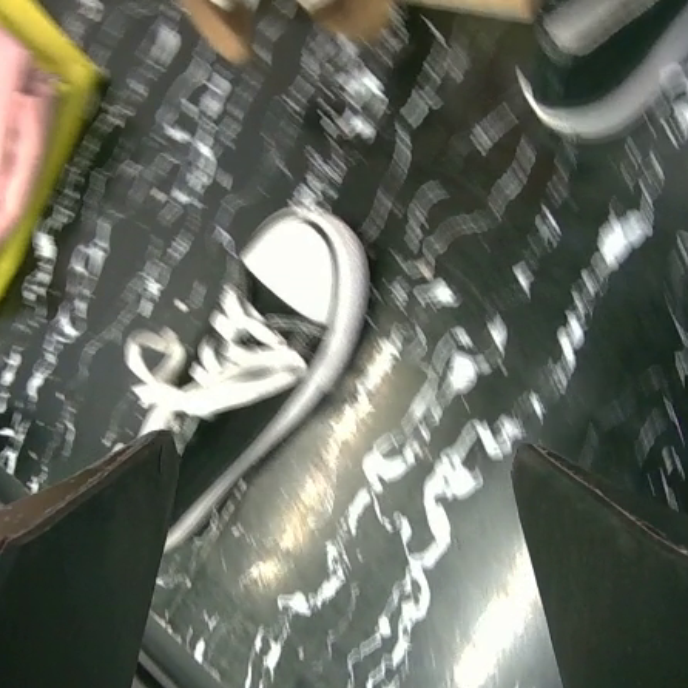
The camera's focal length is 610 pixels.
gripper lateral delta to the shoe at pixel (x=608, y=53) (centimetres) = right by 12.4
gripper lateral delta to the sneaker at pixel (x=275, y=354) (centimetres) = left by 3.9
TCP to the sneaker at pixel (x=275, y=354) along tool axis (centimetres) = 15.7
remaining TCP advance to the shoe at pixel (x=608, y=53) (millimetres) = 211
